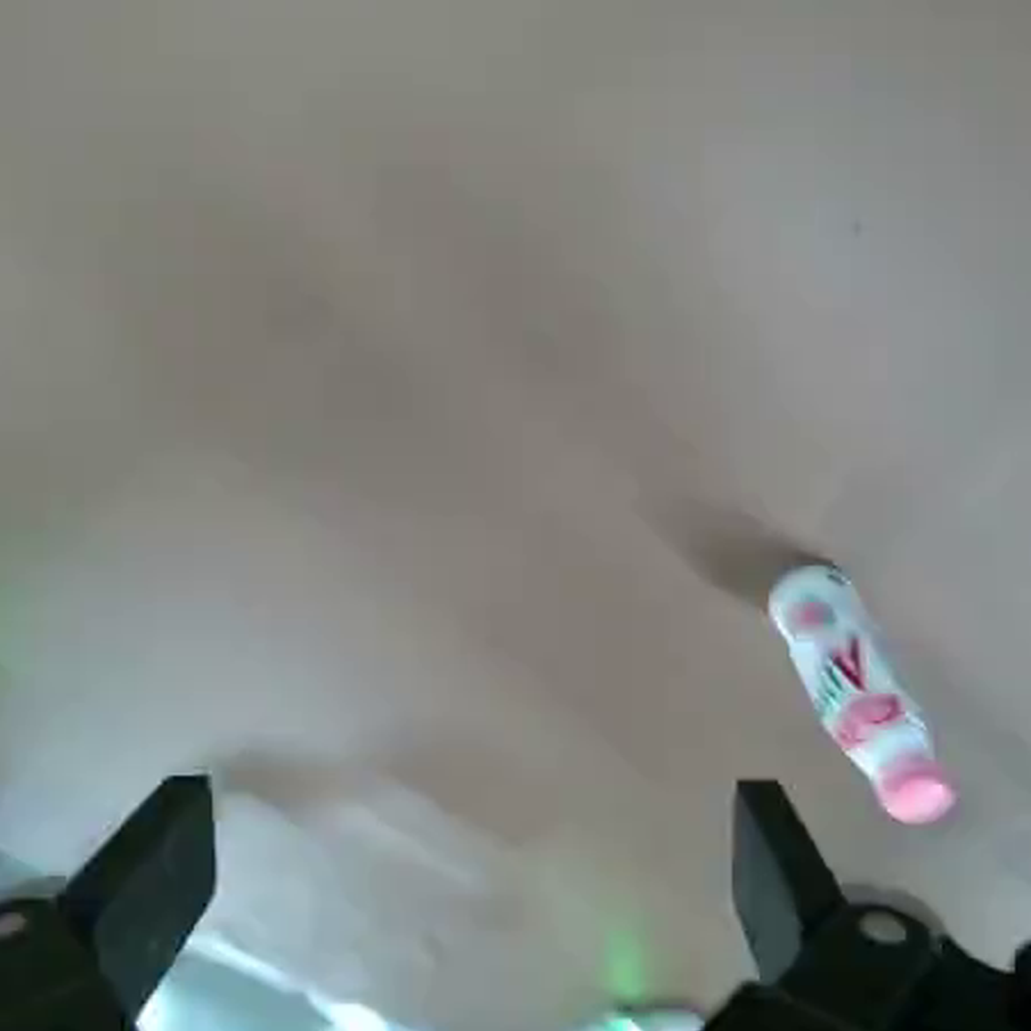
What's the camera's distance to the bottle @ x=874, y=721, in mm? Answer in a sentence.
The bottle @ x=874, y=721 has a depth from the camera of 570 mm.
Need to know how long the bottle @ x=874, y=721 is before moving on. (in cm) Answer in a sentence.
The physical length of the bottle @ x=874, y=721 comes to roughly 20.0 cm.
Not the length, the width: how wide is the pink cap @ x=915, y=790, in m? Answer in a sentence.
From the image, the width of the pink cap @ x=915, y=790 is estimated at 0.044 m.
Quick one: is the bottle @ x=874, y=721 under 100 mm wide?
Yes.
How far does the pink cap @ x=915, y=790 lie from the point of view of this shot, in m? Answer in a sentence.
Along the camera's viewing axis, the pink cap @ x=915, y=790 is 0.549 m out.
